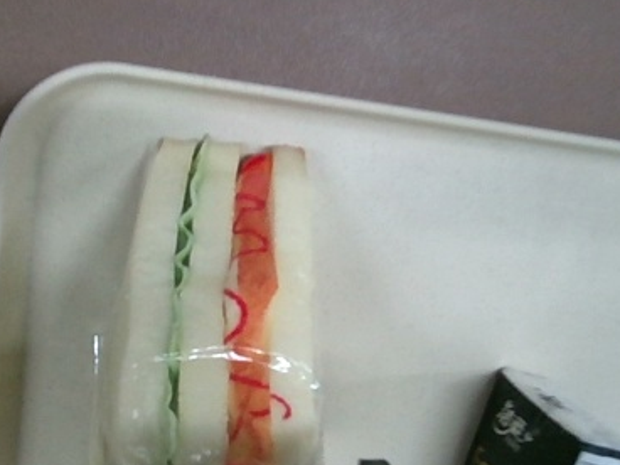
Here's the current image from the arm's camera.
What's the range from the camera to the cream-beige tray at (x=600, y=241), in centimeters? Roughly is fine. About 24 cm
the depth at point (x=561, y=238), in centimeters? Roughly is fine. About 24 cm
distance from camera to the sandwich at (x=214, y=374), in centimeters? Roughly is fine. About 15 cm
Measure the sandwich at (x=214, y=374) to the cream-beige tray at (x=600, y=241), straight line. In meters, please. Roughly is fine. About 0.16 m
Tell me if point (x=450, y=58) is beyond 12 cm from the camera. Yep
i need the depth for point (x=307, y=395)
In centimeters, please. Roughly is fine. About 15 cm
